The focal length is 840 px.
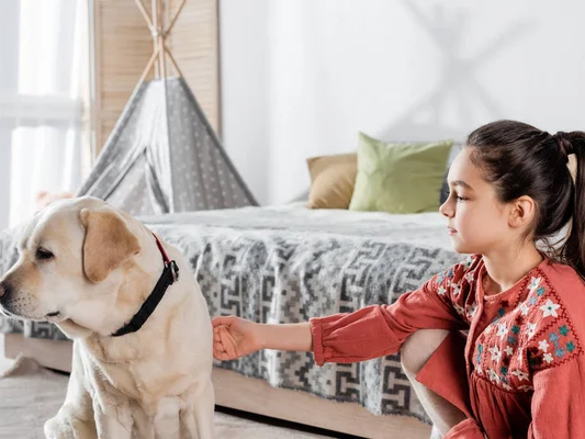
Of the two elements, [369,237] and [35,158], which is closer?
[369,237]

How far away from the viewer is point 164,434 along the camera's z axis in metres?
1.47

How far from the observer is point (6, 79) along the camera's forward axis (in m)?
4.91

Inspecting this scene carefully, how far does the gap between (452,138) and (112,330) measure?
2.88 meters

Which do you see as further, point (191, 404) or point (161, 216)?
point (161, 216)

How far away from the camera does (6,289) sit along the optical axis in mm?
1313

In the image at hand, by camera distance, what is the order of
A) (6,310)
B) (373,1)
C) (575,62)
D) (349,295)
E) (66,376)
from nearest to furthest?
1. (6,310)
2. (349,295)
3. (66,376)
4. (575,62)
5. (373,1)

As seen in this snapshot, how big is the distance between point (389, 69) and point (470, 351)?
2.98 metres

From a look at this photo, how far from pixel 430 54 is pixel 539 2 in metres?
0.59

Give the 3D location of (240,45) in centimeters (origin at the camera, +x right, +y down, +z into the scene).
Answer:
(-30, -102, 492)

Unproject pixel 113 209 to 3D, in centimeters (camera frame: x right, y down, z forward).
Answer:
(-29, -2, 137)

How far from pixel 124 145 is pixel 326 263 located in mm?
2215

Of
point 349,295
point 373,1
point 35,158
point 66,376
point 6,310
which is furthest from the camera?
point 35,158

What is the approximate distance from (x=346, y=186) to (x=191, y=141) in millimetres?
813

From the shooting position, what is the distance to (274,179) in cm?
484

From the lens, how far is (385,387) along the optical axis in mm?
2020

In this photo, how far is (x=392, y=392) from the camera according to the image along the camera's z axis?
2012 mm

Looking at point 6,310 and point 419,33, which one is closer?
point 6,310

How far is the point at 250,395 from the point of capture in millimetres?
2383

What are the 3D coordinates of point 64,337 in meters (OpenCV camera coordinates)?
(-0.77, 0.40, 2.82)

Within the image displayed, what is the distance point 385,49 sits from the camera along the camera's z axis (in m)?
4.22

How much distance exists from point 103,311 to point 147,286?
81 millimetres

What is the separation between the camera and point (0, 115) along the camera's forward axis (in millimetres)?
4905
